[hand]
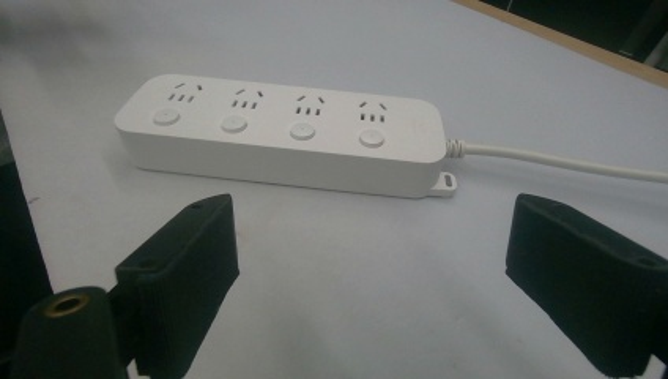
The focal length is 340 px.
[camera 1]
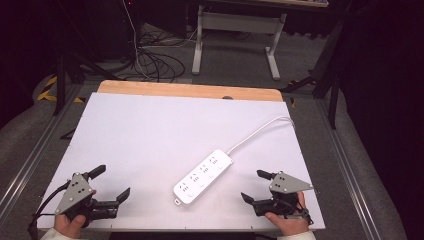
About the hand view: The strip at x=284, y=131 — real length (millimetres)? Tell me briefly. I make the strip at x=284, y=131 about 199 millimetres.
